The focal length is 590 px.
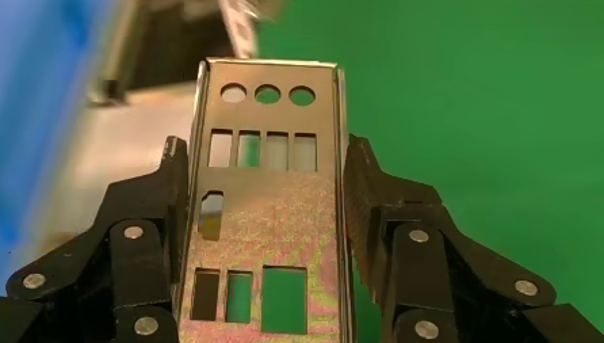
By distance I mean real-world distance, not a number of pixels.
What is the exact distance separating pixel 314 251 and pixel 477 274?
49 mm

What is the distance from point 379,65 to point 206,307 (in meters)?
0.571

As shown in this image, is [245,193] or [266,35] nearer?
[245,193]

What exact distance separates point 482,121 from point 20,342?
571mm

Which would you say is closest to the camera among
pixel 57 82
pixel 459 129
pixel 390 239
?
pixel 390 239

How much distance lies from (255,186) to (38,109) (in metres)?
0.164

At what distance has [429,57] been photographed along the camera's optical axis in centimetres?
67.7

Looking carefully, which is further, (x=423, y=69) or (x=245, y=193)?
(x=423, y=69)

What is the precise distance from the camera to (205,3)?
1546mm

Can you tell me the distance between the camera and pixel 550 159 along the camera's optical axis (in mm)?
566

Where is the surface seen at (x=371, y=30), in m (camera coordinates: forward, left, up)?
(0.723, -0.083, 0.172)

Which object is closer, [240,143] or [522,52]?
[240,143]

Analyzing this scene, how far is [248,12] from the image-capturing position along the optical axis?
76.3cm

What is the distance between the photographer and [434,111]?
62.7 centimetres

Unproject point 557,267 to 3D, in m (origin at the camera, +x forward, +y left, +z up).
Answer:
(0.499, -0.204, -0.077)

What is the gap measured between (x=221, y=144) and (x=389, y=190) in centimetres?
5.6

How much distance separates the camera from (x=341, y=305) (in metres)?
0.146

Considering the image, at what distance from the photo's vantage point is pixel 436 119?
0.619 meters

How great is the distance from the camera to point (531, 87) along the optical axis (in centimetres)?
62.4

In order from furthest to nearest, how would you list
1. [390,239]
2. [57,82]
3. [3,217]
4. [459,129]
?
[459,129] → [57,82] → [3,217] → [390,239]

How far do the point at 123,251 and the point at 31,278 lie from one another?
1.8 centimetres

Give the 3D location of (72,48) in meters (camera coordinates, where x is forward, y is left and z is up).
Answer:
(0.320, 0.130, 0.070)

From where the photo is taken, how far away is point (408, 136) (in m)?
0.612
